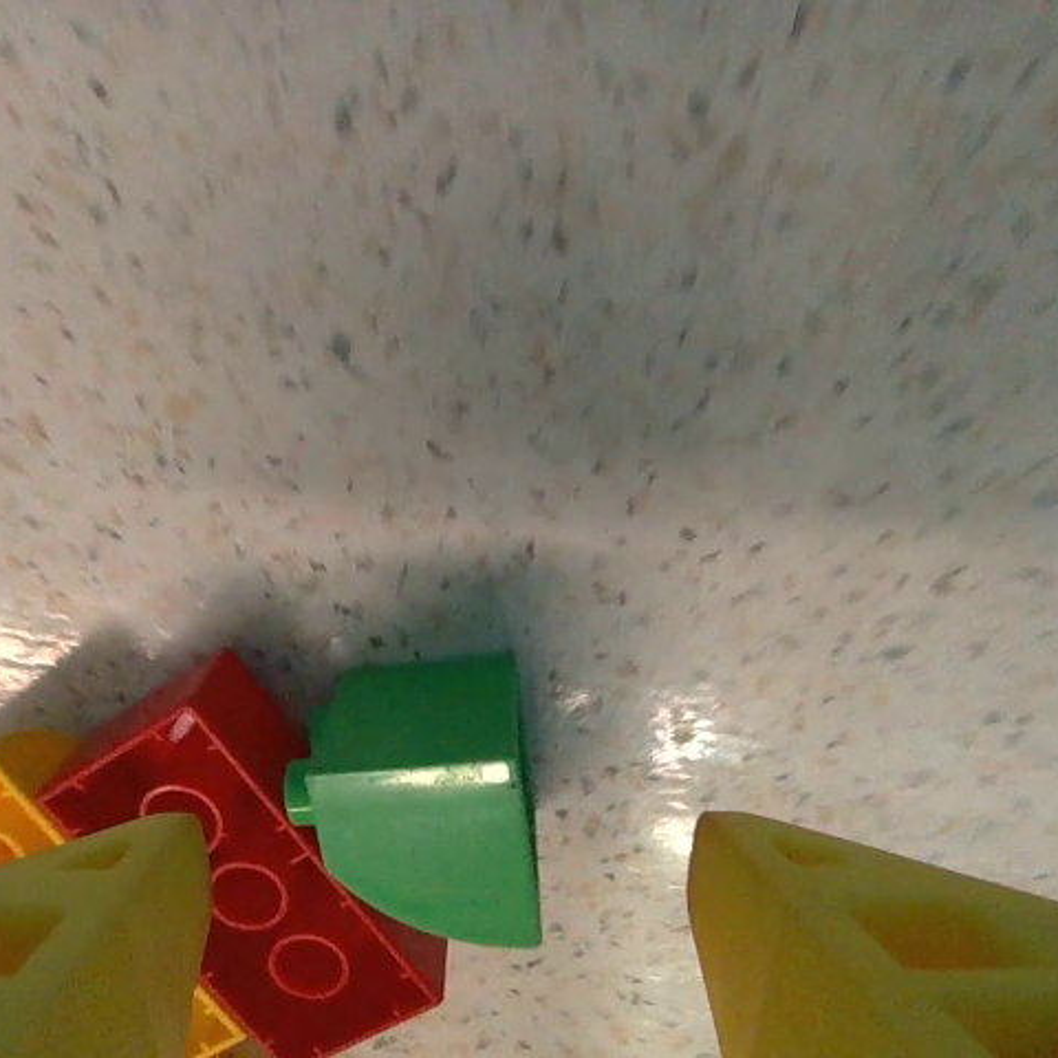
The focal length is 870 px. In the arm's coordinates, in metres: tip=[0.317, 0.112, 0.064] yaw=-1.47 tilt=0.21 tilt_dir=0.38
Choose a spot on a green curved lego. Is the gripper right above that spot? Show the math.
Green curved lego: pixel (428, 801)
Spot straight below the gripper: (457, 749)
Error right in the image ≈ -0.004 m
Error up in the image ≈ -0.007 m
Image right, in the arm's axes = (cos(yaw), sin(yaw)) = (cos(-1.47), sin(-1.47)) = (0.101, -0.995)
Image up, in the arm's axes = (-sin(yaw), cos(yaw)) = (0.995, 0.101)
Move = error right × image right + error up × image up = -0.004 × (0.101, -0.995) + (-0.007) × (0.995, 0.101) = (-0.007, 0.003) m
Goal = tip + move = (0.317, 0.112) + (-0.007, 0.003) = (0.310, 0.115) m
Length of the move = √((-0.007)² + 0.003²) = 0.008 m
Lined up (within 0.02 m)? 0.008 < 0.02, so yes
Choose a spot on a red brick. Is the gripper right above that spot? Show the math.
Red brick: pixel (245, 880)
Spot straight below the gripper: (457, 749)
Error right in the image ≈ -0.034 m
Error up in the image ≈ -0.029 m
Image right, in the arm's axes = (cos(yaw), sin(yaw)) = (cos(-1.47), sin(-1.47)) = (0.101, -0.995)
Image up, in the arm's axes = (-sin(yaw), cos(yaw)) = (0.995, 0.101)
Move = error right × image right + error up × image up = -0.034 × (0.101, -0.995) + (-0.029) × (0.995, 0.101) = (-0.032, 0.031) m
Goal = tip + move = (0.317, 0.112) + (-0.032, 0.031) = (0.285, 0.143) m
Length of the move = √((-0.032)² + 0.031²) = 0.045 m
Lined up (within 0.02 m)? 0.045 ≥ 0.02, so no
